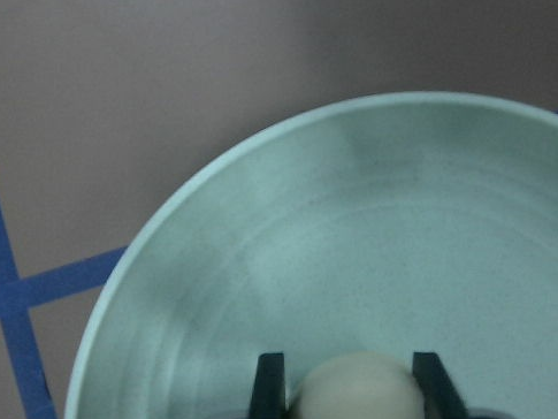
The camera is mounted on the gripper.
<question>From where this photo was taken, how far away is pixel column 360, row 178?</question>
<answer>16.3 cm</answer>
<question>What's the camera depth reading for pixel column 120, row 97?</question>
<answer>17.9 cm</answer>
<question>Length of the straight line joining pixel column 162, row 313 and pixel column 120, row 97?</question>
<answer>7.3 cm</answer>
<question>Camera distance of pixel column 520, row 233?</question>
<answer>16.2 cm</answer>
<question>What distance separates pixel column 389, row 267 from pixel column 232, row 153?</question>
<answer>6.1 cm</answer>
<question>If you measured straight from pixel column 360, row 178 to pixel column 40, row 321 with a ruler, what would you get?</question>
<answer>11.4 cm</answer>
